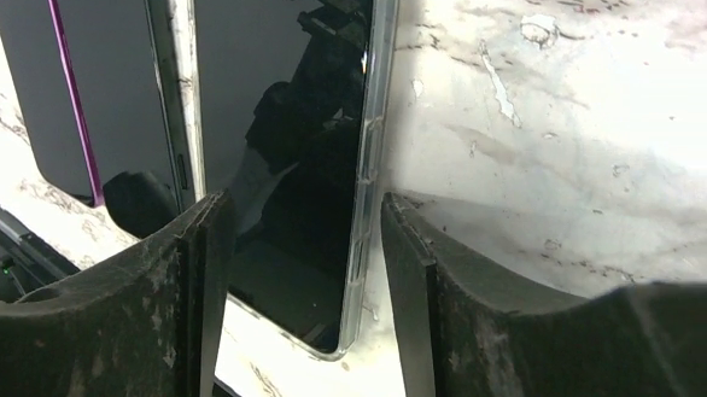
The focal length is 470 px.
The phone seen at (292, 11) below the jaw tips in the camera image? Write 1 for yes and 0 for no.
0
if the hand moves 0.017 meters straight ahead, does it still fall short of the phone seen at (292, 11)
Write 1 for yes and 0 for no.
1
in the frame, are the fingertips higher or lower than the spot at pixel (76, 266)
higher
